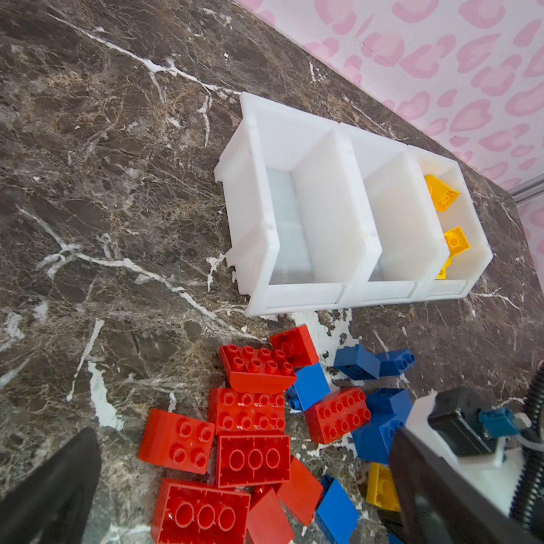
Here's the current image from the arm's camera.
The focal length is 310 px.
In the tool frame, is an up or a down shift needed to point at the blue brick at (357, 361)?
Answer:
down
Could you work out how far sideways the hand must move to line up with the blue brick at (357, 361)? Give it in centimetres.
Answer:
right 11.3 cm
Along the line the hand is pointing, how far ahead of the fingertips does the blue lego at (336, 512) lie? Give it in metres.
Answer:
0.082 m
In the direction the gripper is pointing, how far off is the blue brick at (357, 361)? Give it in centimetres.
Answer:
16.9 cm
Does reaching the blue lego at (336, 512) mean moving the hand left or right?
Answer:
right
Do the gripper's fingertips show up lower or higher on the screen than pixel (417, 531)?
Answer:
higher
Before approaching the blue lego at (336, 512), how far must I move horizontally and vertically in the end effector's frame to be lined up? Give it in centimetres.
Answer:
right 7.9 cm; down 20.2 cm
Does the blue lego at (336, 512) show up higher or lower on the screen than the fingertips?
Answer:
lower
